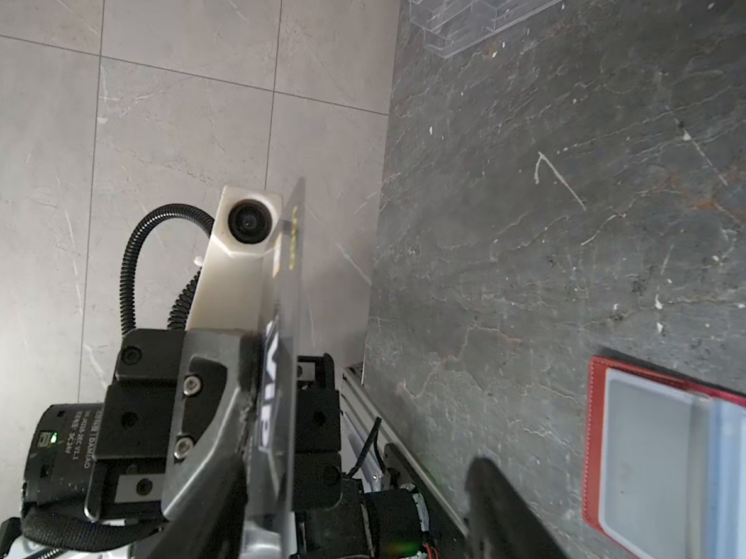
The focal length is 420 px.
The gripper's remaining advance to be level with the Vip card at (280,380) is 1.8 centimetres.
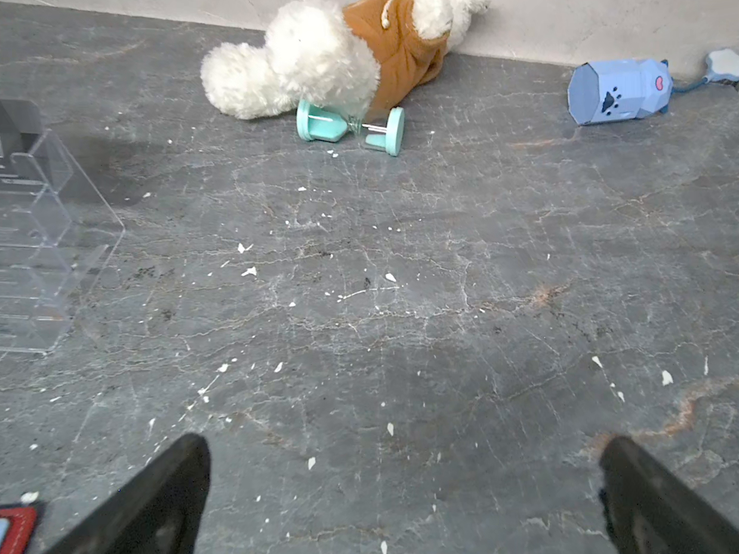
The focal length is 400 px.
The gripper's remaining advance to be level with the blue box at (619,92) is 35.7 centimetres.
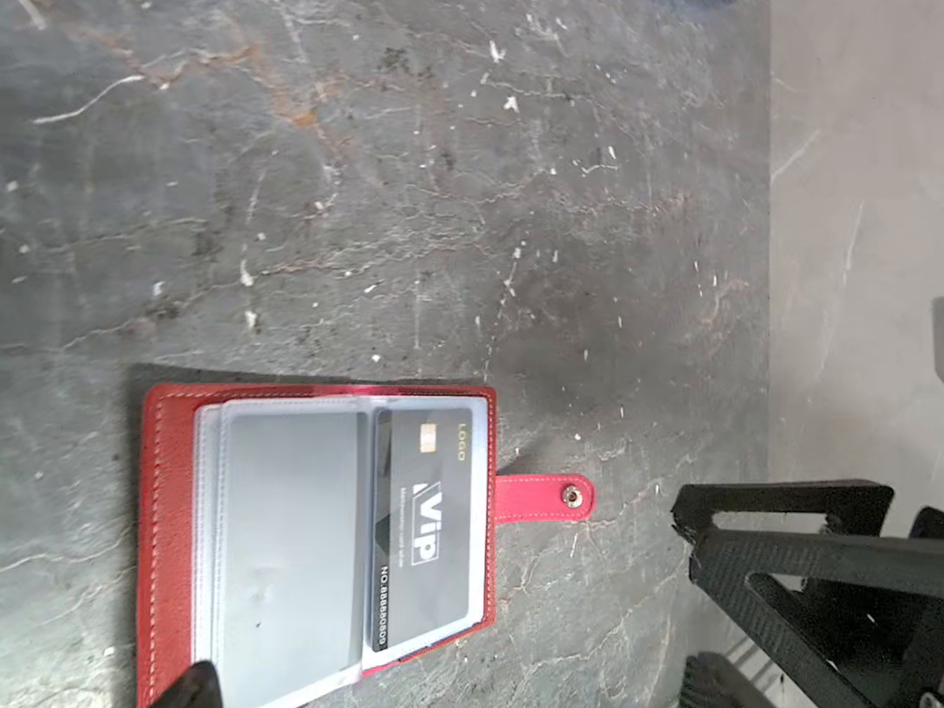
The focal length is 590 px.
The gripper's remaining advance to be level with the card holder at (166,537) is 6.9 centimetres.
